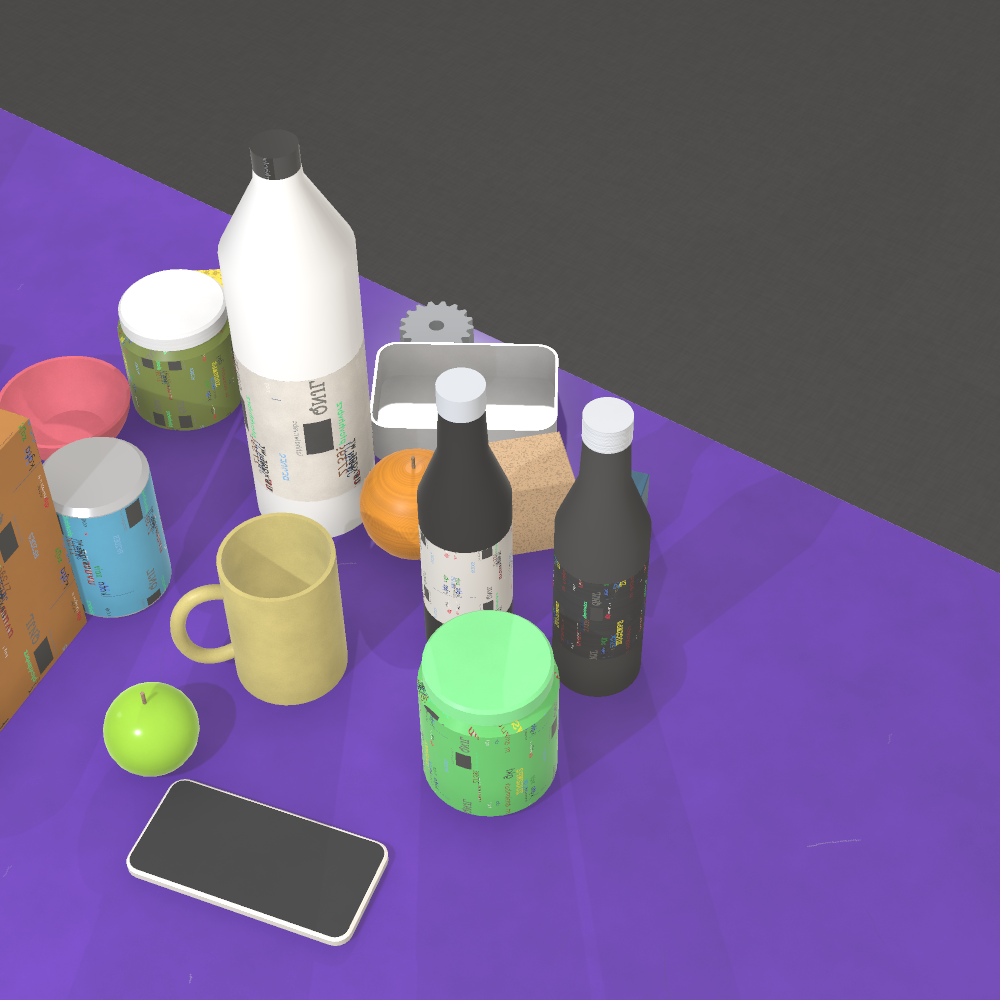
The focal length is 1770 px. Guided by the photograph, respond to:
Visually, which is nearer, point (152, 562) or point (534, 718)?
point (534, 718)

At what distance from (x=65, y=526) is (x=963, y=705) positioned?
0.600 m

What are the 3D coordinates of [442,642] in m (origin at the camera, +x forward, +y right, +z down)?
(1.066, -0.035, 0.086)

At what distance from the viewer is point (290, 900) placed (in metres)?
1.061

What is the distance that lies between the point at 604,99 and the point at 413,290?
529 millimetres

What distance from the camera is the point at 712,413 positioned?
224.4 cm

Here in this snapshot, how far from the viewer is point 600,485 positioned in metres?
1.046

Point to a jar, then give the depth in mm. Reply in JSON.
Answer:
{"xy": [489, 712], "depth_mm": 1031}

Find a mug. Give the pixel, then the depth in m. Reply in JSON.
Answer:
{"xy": [275, 631], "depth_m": 1.114}

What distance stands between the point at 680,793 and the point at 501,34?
1966mm

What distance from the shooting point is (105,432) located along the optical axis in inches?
50.91

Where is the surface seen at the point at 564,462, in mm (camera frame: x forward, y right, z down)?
(1228, 45, -26)

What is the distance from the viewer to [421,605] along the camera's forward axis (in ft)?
4.029

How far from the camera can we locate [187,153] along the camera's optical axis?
263.4 centimetres

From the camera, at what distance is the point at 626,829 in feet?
3.617

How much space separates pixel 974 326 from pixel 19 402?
1.429 metres

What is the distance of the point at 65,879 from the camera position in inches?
42.60

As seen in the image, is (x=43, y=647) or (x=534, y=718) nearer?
(x=534, y=718)

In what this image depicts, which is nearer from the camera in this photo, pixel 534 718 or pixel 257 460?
pixel 534 718
